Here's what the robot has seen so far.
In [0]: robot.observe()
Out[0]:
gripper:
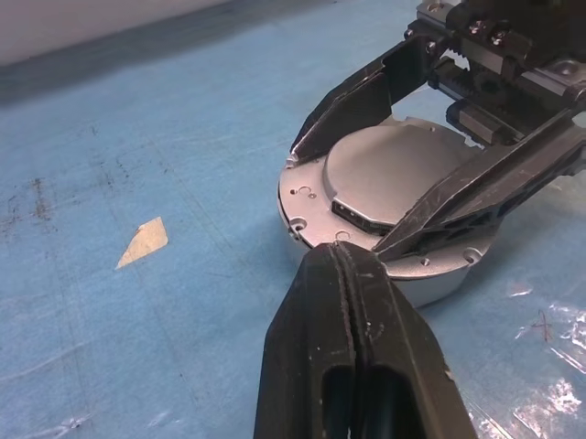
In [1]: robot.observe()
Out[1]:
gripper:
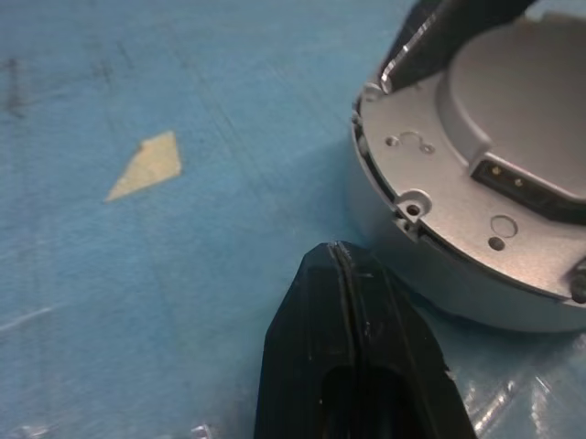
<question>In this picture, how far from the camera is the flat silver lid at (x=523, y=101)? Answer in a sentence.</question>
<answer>The camera is separated from the flat silver lid at (x=523, y=101) by 85 millimeters.</answer>
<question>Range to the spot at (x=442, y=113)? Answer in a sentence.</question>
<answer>The spot at (x=442, y=113) is at a depth of 89 millimeters.</answer>
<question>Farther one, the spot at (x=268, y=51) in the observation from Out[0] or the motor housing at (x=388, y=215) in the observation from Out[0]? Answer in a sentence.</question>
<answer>From the camera's viewpoint, the farther of the spot at (x=268, y=51) in the observation from Out[0] and the motor housing at (x=388, y=215) in the observation from Out[0] is the spot at (x=268, y=51) in the observation from Out[0].</answer>
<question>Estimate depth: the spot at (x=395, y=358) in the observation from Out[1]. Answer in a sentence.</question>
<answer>Along the camera's viewing axis, the spot at (x=395, y=358) in the observation from Out[1] is 59 millimeters out.</answer>
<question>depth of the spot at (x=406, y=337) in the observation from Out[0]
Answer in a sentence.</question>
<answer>The camera sees the spot at (x=406, y=337) in the observation from Out[0] at a depth of 62 millimeters.</answer>
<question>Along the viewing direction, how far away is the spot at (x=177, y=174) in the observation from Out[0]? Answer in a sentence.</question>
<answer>The depth of the spot at (x=177, y=174) in the observation from Out[0] is 241 millimeters.</answer>
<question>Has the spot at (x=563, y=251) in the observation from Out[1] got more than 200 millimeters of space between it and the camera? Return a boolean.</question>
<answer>false</answer>
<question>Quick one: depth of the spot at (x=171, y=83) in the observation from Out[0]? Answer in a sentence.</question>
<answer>The depth of the spot at (x=171, y=83) in the observation from Out[0] is 349 millimeters.</answer>
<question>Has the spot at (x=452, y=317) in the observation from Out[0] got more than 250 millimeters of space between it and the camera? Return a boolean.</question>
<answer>false</answer>
